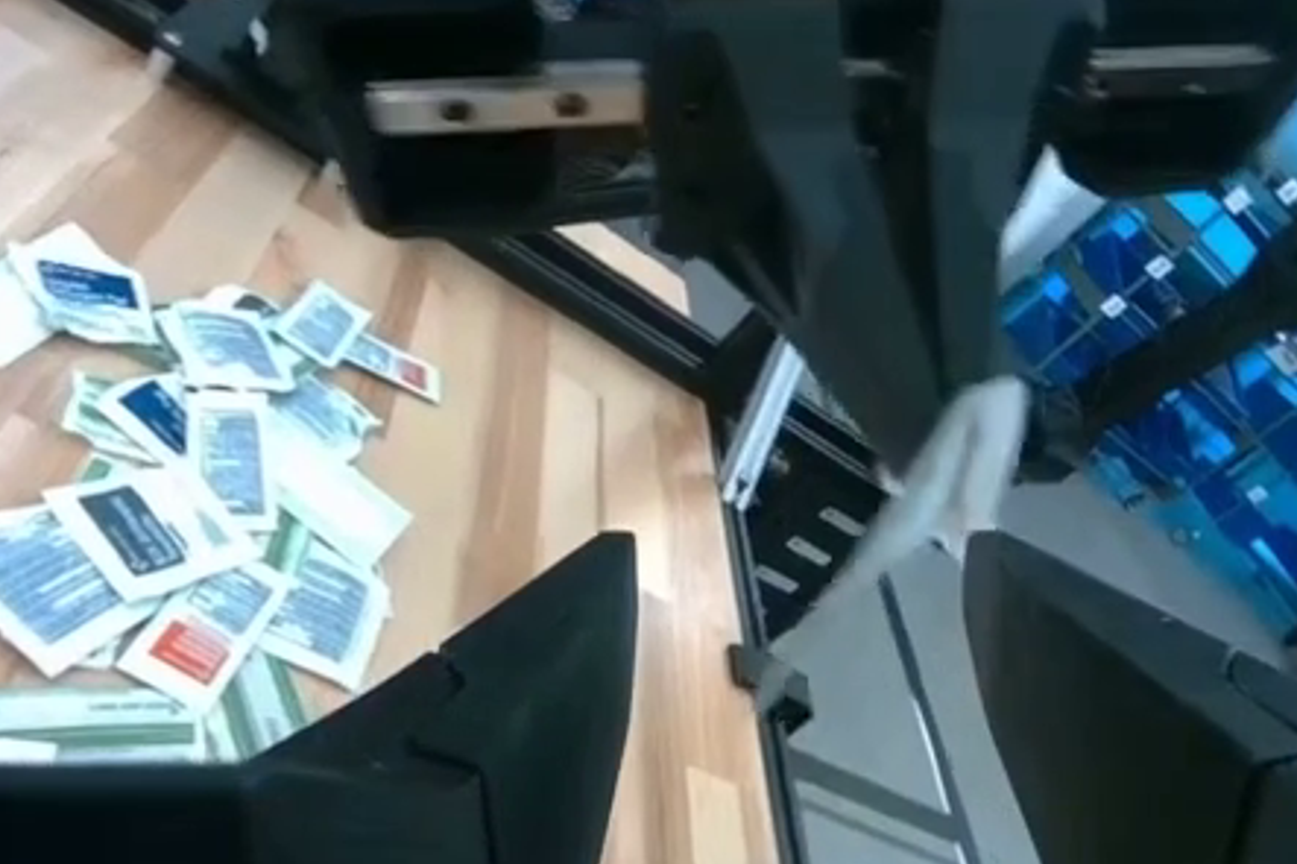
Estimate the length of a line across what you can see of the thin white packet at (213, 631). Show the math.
Real size ≈ 3.1 cm
Opposite edges: (168, 601), (246, 653)
Apparent size = √((246 - 168)² + (653 - 601)²) = 94 px
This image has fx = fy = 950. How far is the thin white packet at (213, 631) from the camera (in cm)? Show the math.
Depth = focal length × real size / apparent size = 950 × 3.1 / 94 = 31.3 cm
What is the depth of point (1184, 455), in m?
4.807
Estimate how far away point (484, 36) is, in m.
0.159
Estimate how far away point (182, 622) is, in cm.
32.2
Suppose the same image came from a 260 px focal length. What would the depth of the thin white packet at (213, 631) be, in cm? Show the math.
Depth = focal length × real size / apparent size = 260 × 3.1 / 94 = 8.6 cm
